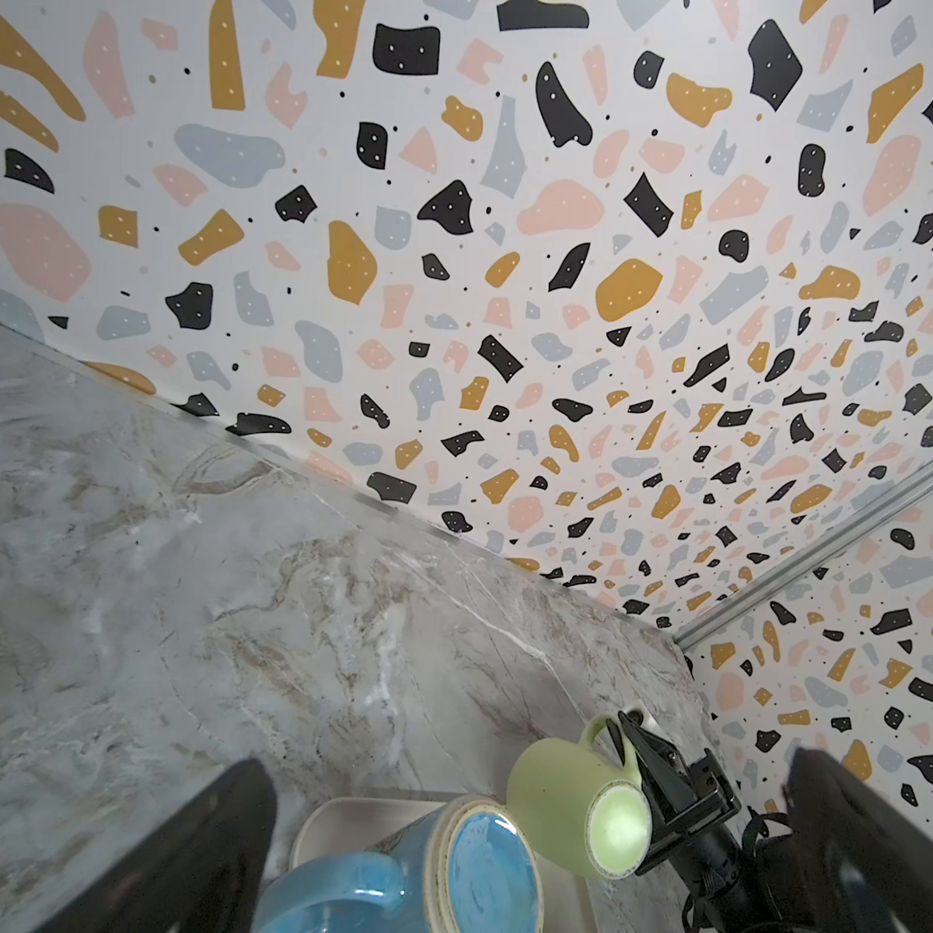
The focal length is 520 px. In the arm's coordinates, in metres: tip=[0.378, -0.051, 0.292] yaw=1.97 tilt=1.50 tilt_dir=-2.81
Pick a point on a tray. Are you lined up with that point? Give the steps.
Tray: pixel (347, 824)
Spot straight below the gripper: below the picture
Gap right in the picture ≈ 0.096 m
Gap up in the picture ≈ 0.134 m
Picture right, in the arm's axes = (cos(yaw), sin(yaw)) = (cos(1.97), sin(1.97)) = (-0.389, 0.921)
Picture up, in the arm's axes = (-sin(yaw), cos(yaw)) = (-0.921, -0.389)
Move = gap right · picture right + gap up · picture up = 0.096 · (-0.389, 0.921) + 0.134 · (-0.921, -0.389) = (-0.161, 0.036) m
Goal = tip + move = (0.378, -0.051) + (-0.161, 0.036) = (0.217, -0.015) m
Distance to move = √((-0.161)² + 0.036²) = 0.165 m
Lined up (within 0.02 m)? 0.165 ≥ 0.02, so no
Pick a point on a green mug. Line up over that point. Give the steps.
Green mug: pixel (575, 801)
Spot straight below the gripper: below the picture
Gap right in the picture ≈ 0.216 m
Gap up in the picture ≈ 0.152 m
Picture right, in the arm's axes = (cos(yaw), sin(yaw)) = (cos(1.97), sin(1.97)) = (-0.389, 0.921)
Picture up, in the arm's axes = (-sin(yaw), cos(yaw)) = (-0.921, -0.389)
Move = gap right · picture right + gap up · picture up = 0.216 · (-0.389, 0.921) + 0.152 · (-0.921, -0.389) = (-0.224, 0.140) m
Goal = tip + move = (0.378, -0.051) + (-0.224, 0.140) = (0.154, 0.089) m
Distance to move = √((-0.224)² + 0.140²) = 0.264 m
Lined up before moving (within 0.02 m)? 0.264 ≥ 0.02, so no
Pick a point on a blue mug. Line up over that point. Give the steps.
Blue mug: pixel (451, 876)
Spot straight below the gripper: below the picture
Gap right in the picture ≈ 0.104 m
Gap up in the picture ≈ 0.071 m
Picture right, in the arm's axes = (cos(yaw), sin(yaw)) = (cos(1.97), sin(1.97)) = (-0.389, 0.921)
Picture up, in the arm's axes = (-sin(yaw), cos(yaw)) = (-0.921, -0.389)
Move = gap right · picture right + gap up · picture up = 0.104 · (-0.389, 0.921) + 0.071 · (-0.921, -0.389) = (-0.106, 0.068) m
Goal = tip + move = (0.378, -0.051) + (-0.106, 0.068) = (0.272, 0.017) m
Distance to move = √((-0.106)² + 0.068²) = 0.126 m
Lined up before moving (within 0.02 m)? 0.126 ≥ 0.02, so no
